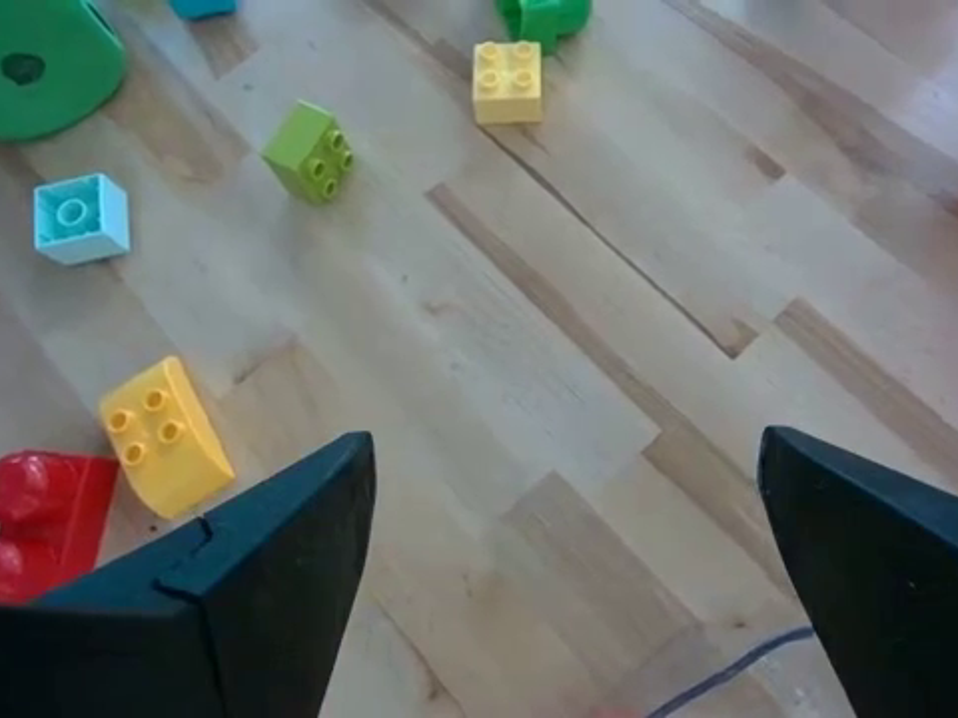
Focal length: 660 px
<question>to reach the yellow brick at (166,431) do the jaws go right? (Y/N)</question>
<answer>N</answer>
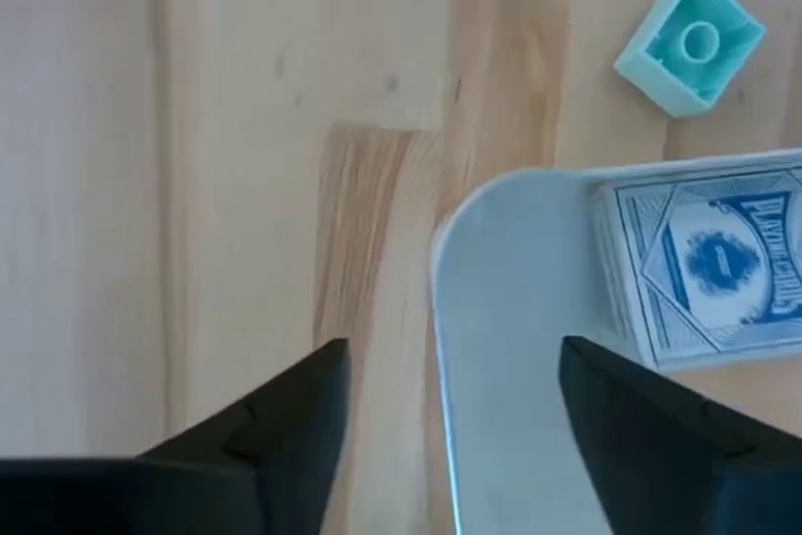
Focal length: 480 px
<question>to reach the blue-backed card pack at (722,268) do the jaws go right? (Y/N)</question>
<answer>Y</answer>
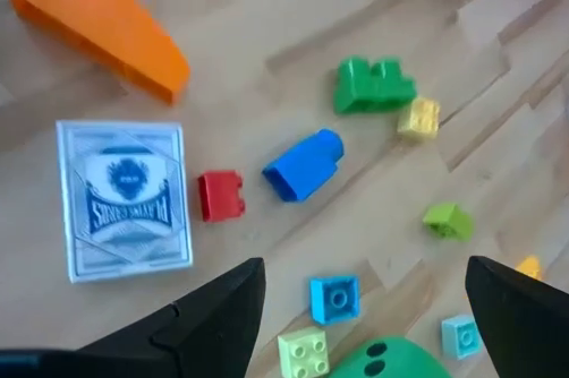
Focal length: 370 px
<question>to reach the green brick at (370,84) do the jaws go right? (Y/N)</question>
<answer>Y</answer>
